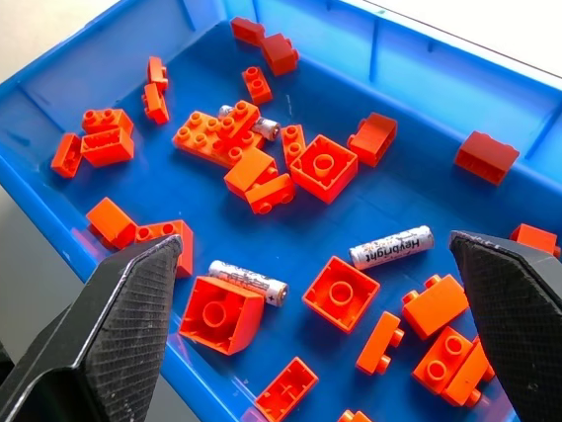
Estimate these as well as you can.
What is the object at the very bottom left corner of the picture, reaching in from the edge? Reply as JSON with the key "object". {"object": "gripper finger"}
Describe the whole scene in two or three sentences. A blue plastic bin holds many orange-red toy building bricks scattered across its floor, with a few cylindrical batteries lying among them. Two dark, textured gripper fingers reach in from the lower left and lower right. A pale surface shows beyond the bin at the top left.
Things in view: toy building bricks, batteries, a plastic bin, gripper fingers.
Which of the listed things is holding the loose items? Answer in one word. Bin
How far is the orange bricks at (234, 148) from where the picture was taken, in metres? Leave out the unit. 0.262
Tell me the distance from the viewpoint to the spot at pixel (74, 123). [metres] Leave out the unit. 0.303
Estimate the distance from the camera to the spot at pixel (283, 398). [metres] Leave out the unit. 0.187
